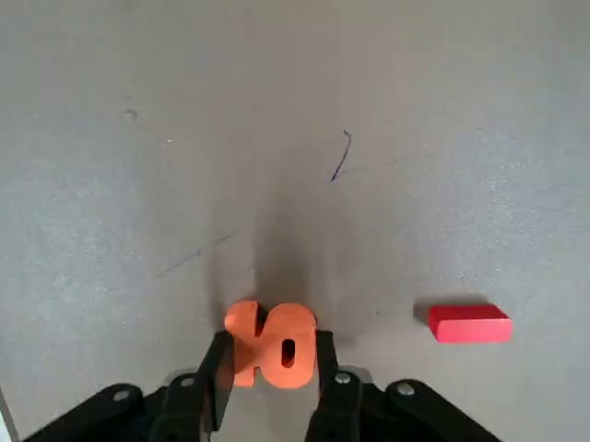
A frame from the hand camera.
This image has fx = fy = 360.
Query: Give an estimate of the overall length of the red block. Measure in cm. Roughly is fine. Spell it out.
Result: three centimetres
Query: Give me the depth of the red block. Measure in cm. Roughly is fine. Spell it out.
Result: fifteen centimetres
